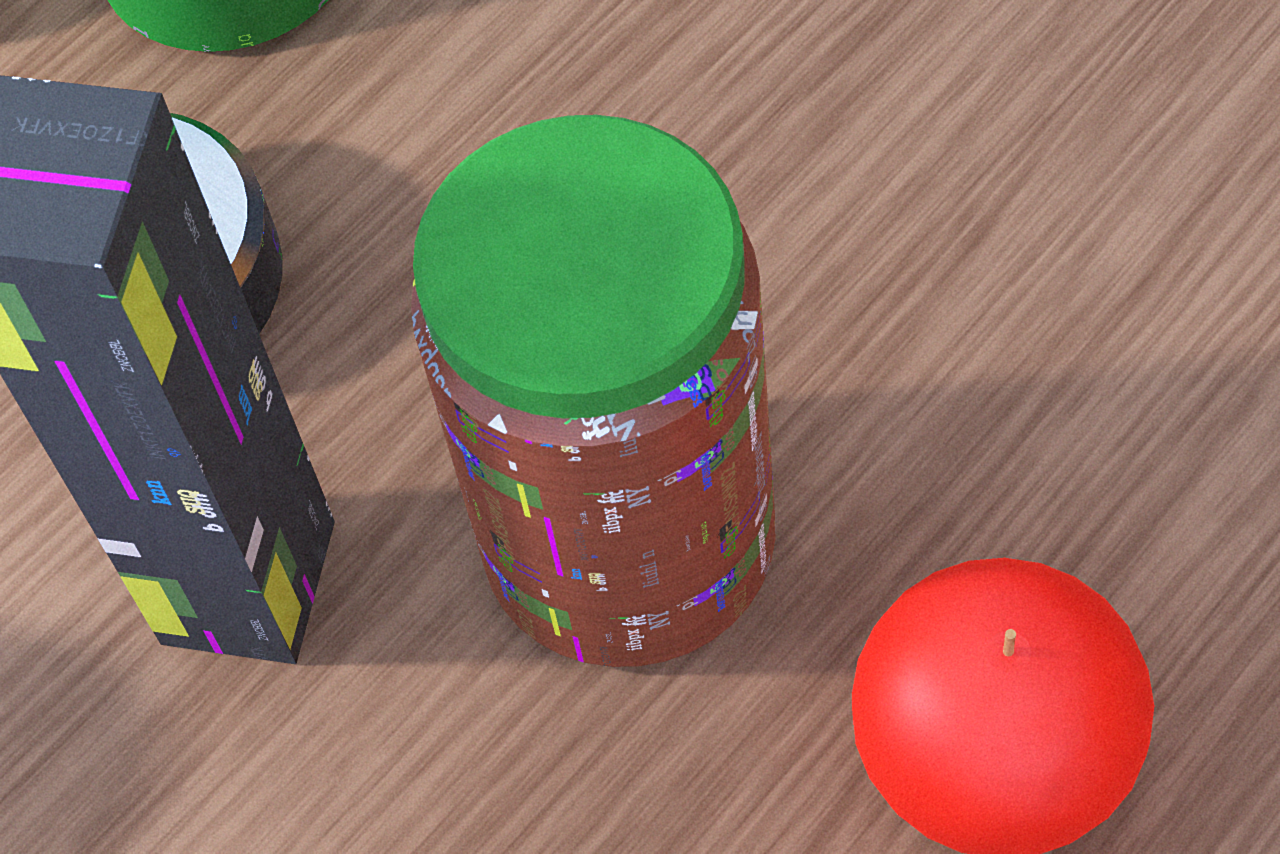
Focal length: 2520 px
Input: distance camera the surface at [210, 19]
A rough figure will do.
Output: 766 mm.
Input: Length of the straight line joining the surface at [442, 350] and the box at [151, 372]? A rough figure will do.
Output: 64 mm.
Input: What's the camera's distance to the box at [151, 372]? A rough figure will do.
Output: 545 mm.
